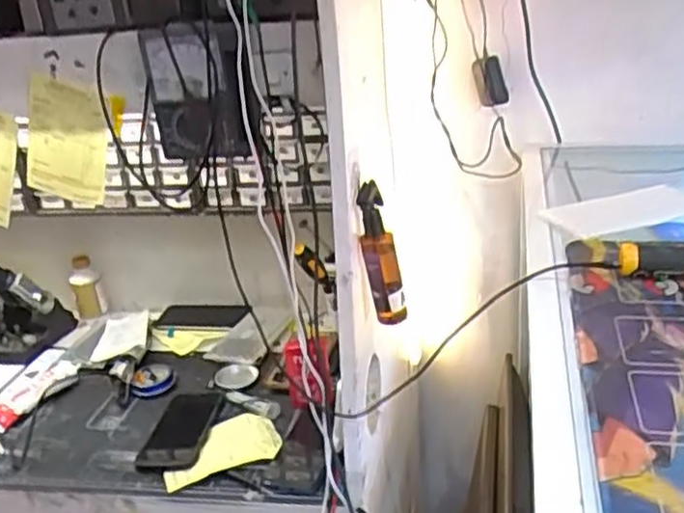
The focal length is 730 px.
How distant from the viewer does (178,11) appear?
72.7 cm

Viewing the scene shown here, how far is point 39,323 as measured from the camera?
118.4 centimetres

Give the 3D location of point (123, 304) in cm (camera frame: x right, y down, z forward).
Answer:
(-38.5, 8.4, 131.4)

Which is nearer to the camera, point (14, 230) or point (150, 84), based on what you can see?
point (150, 84)

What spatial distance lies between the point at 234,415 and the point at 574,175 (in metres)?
0.595

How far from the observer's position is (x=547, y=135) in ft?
3.688

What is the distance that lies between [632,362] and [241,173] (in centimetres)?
58.7

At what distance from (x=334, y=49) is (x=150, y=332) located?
72.3 cm

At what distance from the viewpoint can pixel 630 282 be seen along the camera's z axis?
0.662 metres

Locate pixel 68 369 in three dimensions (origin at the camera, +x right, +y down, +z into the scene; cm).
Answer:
(-40.0, 16.6, 109.5)

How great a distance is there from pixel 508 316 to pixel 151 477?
0.566m

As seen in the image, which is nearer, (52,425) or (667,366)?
(667,366)

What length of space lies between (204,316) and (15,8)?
24.07 inches

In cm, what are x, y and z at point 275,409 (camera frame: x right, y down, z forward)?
(-9.0, 20.7, 99.7)

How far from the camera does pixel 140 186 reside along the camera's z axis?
1030mm

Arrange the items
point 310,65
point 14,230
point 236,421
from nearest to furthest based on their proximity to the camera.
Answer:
point 310,65 < point 236,421 < point 14,230

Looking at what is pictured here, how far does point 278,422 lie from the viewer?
3.280 feet

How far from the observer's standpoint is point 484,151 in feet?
3.537

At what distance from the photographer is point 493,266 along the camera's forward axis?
4.017 feet

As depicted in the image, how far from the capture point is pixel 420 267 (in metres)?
1.249

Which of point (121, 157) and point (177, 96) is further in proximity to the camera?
point (121, 157)

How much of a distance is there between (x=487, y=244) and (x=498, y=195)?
0.364 feet

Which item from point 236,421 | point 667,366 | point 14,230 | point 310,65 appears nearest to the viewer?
point 667,366
